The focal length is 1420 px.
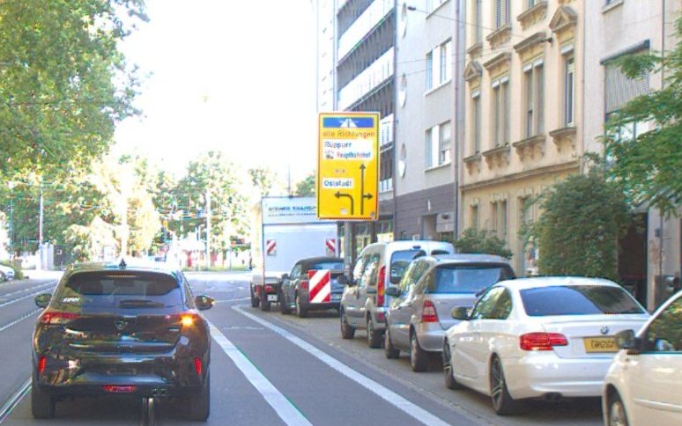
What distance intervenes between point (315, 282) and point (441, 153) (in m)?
18.5

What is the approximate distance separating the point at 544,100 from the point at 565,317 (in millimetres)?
25049

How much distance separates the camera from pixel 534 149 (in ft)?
131

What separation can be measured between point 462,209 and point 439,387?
31.0 metres

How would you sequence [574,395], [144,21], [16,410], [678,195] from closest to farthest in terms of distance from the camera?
[16,410] < [574,395] < [678,195] < [144,21]

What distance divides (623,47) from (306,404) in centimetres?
1953

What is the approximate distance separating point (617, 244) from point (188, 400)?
22228 mm

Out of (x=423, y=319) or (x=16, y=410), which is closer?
(x=16, y=410)

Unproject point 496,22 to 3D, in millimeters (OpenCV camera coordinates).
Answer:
(4743, -5602, 44824)

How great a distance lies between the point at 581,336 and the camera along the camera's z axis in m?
14.5

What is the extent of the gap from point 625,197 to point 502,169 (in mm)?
15010

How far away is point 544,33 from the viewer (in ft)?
127

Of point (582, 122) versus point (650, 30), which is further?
point (582, 122)

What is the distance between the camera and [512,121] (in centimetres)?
4234

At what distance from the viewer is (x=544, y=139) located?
38831mm

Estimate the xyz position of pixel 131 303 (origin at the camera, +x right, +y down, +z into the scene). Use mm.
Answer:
(-1894, 781, 12784)

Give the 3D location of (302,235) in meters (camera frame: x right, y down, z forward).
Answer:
(-1.10, 0.61, 40.78)

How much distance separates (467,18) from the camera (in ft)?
158

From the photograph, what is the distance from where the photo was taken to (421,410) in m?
15.1

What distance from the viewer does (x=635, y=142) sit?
27001mm

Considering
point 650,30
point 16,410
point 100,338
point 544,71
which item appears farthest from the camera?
point 544,71

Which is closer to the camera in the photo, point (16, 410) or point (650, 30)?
point (16, 410)

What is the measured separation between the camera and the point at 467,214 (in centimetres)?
4782
